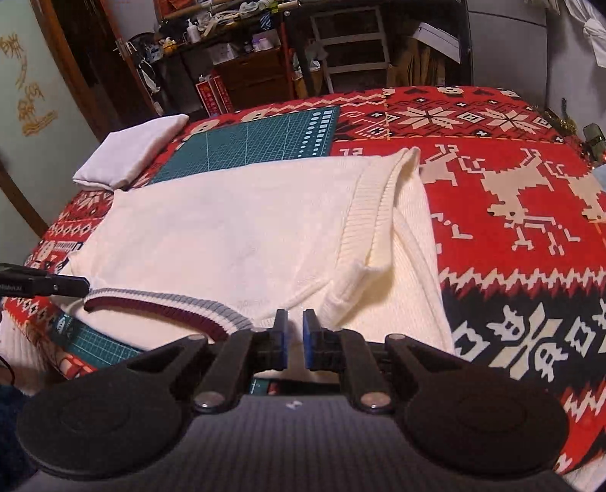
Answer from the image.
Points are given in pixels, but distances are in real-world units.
**Question:** Please give distance of point x=153, y=299 from point x=195, y=228. No need to be exact.
**Answer:** 3in.

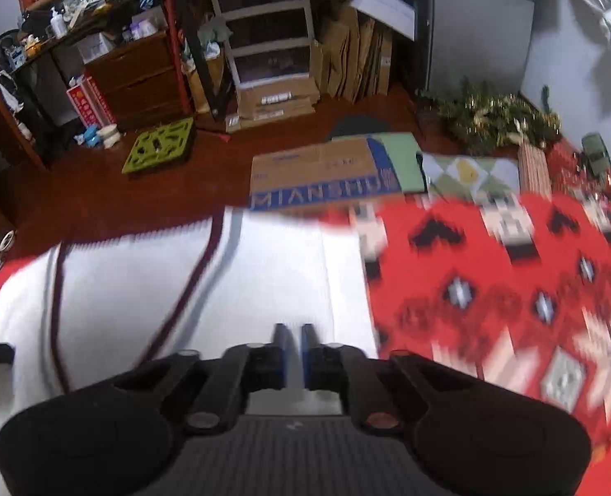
**Question:** Please give distance of point x=229, y=100 from point x=284, y=33. No need to be exact.
**Answer:** 17in.

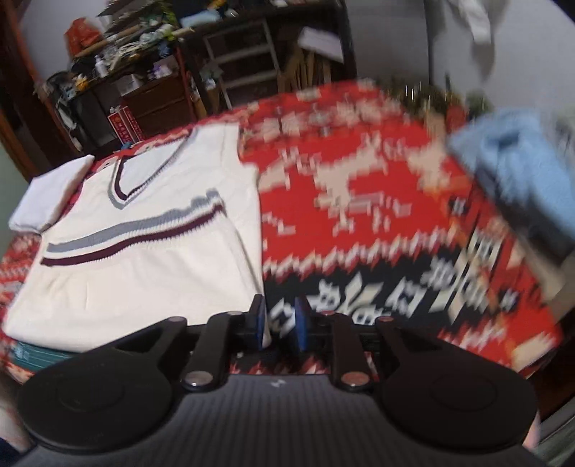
**Question:** Please give distance of point x=317, y=66 from point x=350, y=36. No need to be exact.
**Answer:** 12in.

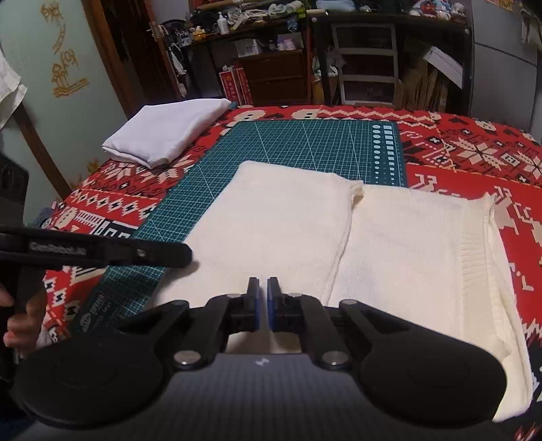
**Question:** Please give distance of point x=210, y=79 from point x=270, y=60. No need to be exact.
**Answer:** 35in.

